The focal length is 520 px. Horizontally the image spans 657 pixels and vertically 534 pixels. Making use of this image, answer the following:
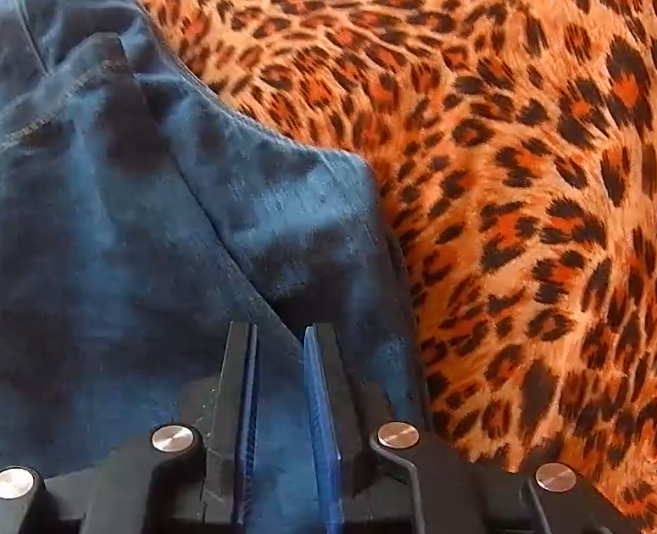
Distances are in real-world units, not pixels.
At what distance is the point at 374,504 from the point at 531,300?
0.09 meters

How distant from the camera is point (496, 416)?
14.2 cm

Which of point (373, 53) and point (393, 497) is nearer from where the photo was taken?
point (393, 497)

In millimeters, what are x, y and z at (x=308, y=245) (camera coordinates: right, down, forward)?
(-6, -6, 153)

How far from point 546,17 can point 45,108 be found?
19.0 centimetres

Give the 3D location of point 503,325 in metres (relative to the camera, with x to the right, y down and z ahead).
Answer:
(0.051, 0.018, 0.145)

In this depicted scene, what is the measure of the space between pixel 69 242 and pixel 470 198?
135 mm

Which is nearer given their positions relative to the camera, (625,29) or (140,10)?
(625,29)

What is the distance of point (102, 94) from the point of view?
0.547 ft

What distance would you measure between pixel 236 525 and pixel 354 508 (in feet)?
0.06

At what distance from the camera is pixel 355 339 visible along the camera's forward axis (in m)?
0.15

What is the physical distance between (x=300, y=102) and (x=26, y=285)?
0.394 feet

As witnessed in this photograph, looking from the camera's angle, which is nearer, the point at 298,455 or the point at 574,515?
the point at 574,515

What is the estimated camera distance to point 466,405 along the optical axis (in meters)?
0.14

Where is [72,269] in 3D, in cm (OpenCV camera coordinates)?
(-8.8, 0.3, 16.6)

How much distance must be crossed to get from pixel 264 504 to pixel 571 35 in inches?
6.81

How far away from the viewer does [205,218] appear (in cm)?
16.2

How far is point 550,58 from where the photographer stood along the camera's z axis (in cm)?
14.9

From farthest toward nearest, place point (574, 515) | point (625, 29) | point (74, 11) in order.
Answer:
point (74, 11)
point (625, 29)
point (574, 515)

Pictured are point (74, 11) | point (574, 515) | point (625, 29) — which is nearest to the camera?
point (574, 515)

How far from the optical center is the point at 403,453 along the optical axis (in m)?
0.08

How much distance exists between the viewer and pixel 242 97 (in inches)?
7.27

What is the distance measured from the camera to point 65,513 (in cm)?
6.5
